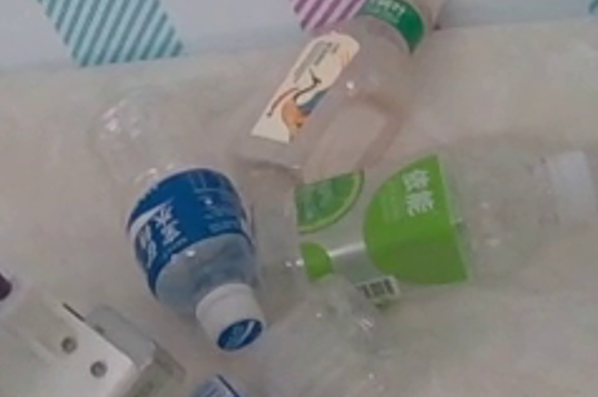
Which sits closer to the frame's right border: the white lid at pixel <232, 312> or the white-labelled bottle at pixel <337, 109>? Format: JSON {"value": "the white-labelled bottle"}
Is a small cleared corner of the counter enough for the white lid if it's enough for the white-labelled bottle at pixel <337, 109>? Format: JSON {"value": "yes"}
Is it wrong to say the white-labelled bottle at pixel <337, 109> isn't to the right of the white lid? Format: JSON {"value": "yes"}
Placing ten identical items end to end, which would make the shorter row: ten of the white-labelled bottle at pixel <337, 109> or the white lid? Format: JSON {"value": "the white lid"}
Which side should I shove the blue-labelled bottle at pixel <187, 217> from, right or left, so it slides out of the frame across the more distant side edge? Format: JSON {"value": "left"}
If only the right half of the picture were blacked out, would the blue-labelled bottle at pixel <187, 217> be mostly blacked out too? Format: JSON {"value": "no"}
